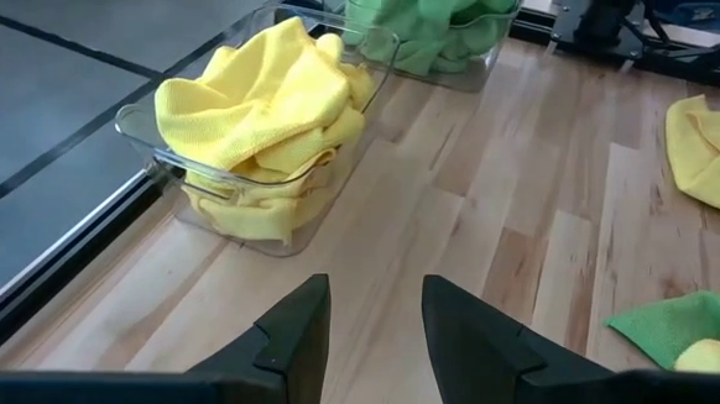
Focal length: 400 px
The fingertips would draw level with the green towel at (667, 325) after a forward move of seventeen centimetres.
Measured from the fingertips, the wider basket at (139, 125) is thirty-one centimetres away.
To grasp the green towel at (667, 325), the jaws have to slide right.
